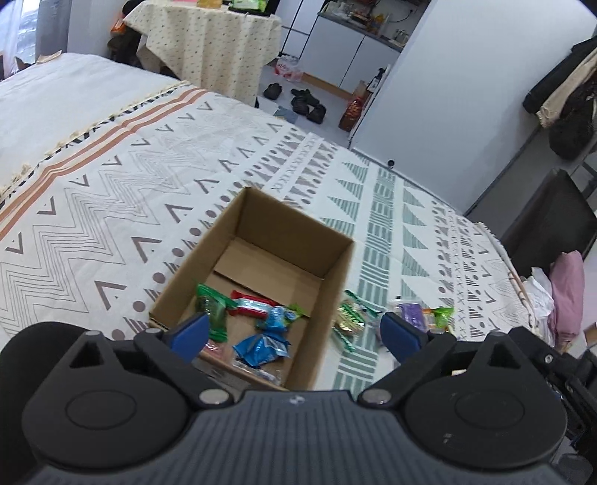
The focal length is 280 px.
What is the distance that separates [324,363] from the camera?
322 mm

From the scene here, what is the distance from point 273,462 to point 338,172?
2.080ft

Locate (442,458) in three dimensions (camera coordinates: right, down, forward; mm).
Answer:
(29, 41, 37)

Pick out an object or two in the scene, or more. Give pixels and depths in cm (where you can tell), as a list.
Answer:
- dark chair [548,220]
- bedspread [111,187]: 37.2 cm
- open cardboard box [335,261]

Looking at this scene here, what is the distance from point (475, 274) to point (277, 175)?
511mm

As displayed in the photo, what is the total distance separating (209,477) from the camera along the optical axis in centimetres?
3.5

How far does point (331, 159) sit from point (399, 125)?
107.2 cm

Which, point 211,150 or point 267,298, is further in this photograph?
point 211,150

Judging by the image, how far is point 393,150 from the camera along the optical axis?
1565mm

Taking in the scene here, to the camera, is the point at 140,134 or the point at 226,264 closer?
the point at 226,264

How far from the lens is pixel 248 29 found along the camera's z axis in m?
0.670

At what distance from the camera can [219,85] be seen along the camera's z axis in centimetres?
80.6

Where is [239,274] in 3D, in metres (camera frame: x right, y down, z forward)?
(-0.072, 0.033, 0.349)

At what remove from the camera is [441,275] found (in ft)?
1.695

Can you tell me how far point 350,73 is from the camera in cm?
221.8

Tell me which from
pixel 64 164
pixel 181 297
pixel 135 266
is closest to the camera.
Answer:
pixel 181 297

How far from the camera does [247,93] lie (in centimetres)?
89.4

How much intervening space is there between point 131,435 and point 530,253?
960 millimetres
